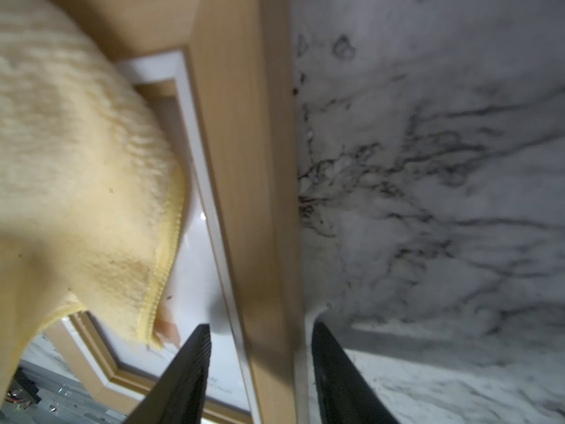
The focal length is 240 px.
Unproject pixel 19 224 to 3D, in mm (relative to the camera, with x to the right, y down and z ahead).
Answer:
(-85, 4, 69)

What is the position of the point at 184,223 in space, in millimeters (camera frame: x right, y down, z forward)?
(-31, 3, 74)

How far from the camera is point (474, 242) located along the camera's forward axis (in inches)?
2.58

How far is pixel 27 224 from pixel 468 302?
137mm

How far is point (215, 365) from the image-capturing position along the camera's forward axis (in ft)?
0.372

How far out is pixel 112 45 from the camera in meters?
0.046

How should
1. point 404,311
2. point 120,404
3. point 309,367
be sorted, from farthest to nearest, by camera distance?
point 120,404 > point 309,367 > point 404,311

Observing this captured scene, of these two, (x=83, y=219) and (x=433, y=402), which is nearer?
(x=83, y=219)

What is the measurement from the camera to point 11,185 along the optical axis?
59 millimetres

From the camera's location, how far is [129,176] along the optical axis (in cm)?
5.8

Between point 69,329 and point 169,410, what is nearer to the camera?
point 169,410

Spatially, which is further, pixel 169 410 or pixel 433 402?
pixel 433 402

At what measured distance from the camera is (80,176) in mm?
60

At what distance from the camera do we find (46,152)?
0.181 ft

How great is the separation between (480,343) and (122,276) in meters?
0.119

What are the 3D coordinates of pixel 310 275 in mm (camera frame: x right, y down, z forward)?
(9, 20, 83)

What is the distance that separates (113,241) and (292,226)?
5.8 centimetres

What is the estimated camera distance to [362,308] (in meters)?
0.084

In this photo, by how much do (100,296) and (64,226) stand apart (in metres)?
0.030

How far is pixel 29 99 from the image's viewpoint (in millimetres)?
48

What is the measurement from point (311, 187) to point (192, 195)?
35 millimetres

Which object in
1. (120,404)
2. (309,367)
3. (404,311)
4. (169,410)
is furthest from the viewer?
(120,404)

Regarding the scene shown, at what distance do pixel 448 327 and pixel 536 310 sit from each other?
2.1 centimetres
